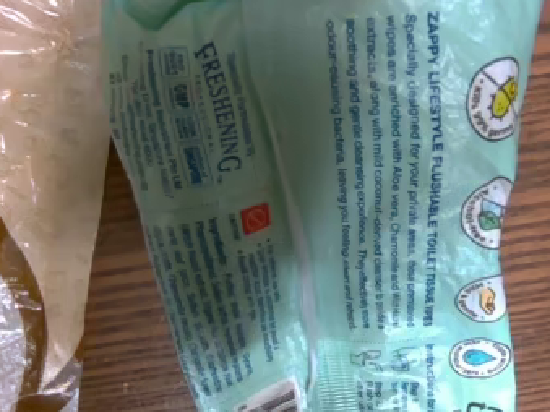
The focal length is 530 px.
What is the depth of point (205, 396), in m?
0.114
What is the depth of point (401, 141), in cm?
8.4
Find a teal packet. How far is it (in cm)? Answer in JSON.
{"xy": [315, 88], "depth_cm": 8.0}
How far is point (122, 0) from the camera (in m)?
0.082
